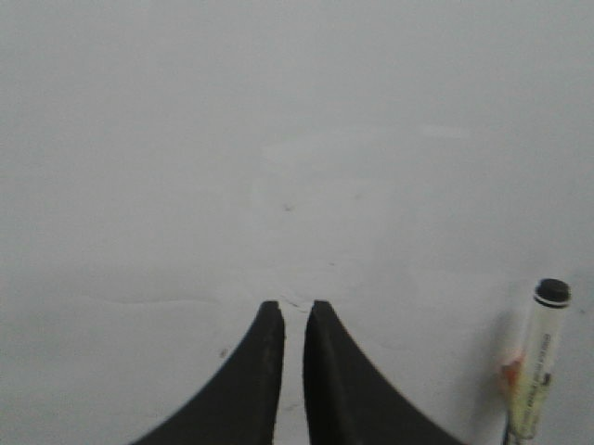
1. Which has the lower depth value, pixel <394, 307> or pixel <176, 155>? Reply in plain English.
It's pixel <176, 155>.
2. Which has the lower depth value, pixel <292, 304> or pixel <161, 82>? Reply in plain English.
It's pixel <161, 82>.
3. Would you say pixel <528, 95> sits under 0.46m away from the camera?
yes
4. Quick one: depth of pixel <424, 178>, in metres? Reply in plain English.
0.21m from the camera.
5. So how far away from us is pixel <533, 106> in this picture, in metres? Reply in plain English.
0.20m from the camera.
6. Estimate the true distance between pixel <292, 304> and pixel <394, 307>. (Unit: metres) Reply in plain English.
Roughly 0.05m.
